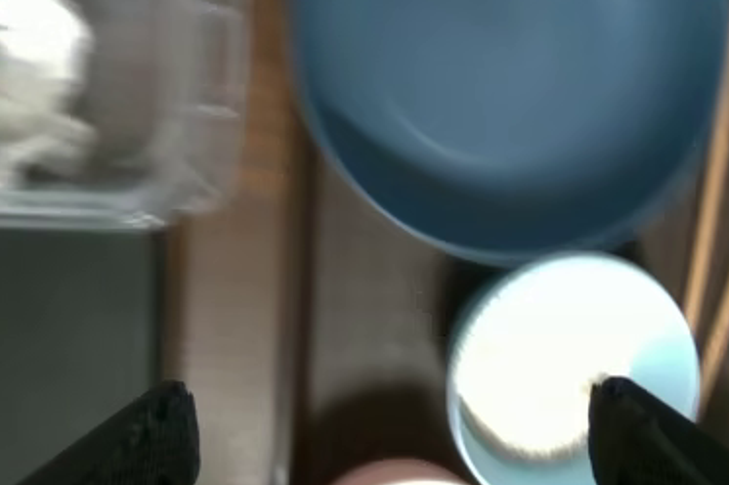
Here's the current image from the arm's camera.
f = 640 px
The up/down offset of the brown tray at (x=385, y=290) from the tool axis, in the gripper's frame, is 0.11 meters down.
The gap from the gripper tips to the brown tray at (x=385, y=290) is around 0.22 meters.
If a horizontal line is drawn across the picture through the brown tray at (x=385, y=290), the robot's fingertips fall below it.
